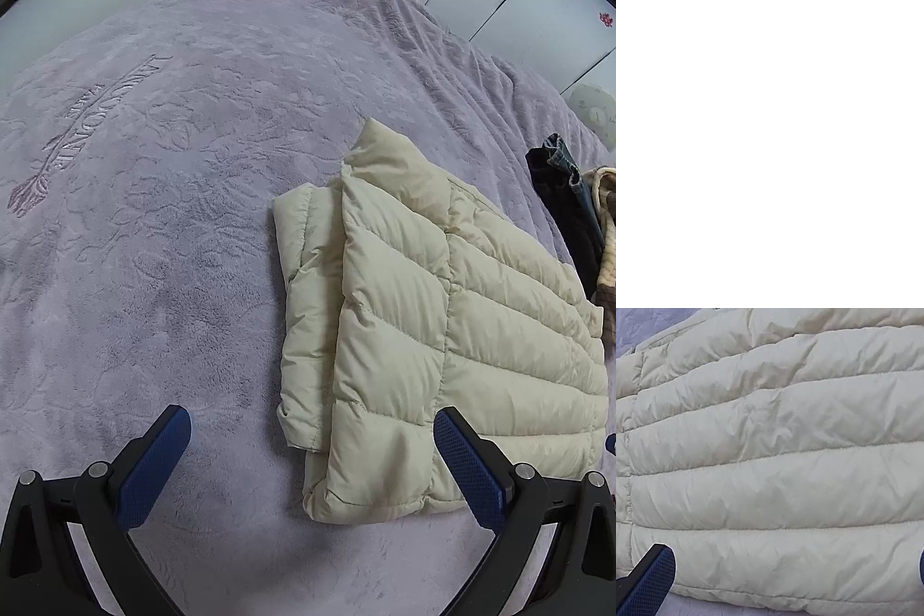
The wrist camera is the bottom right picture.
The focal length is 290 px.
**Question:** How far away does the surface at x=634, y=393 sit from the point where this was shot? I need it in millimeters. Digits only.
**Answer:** 253

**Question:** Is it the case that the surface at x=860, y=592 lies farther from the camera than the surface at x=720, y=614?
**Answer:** No.

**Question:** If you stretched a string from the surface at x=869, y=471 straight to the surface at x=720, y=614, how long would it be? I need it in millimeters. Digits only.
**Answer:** 169

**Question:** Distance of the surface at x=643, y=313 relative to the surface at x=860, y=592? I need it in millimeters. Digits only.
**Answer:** 482

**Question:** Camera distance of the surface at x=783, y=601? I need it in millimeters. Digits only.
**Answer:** 176

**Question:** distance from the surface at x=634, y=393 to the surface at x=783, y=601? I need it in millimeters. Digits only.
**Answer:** 222

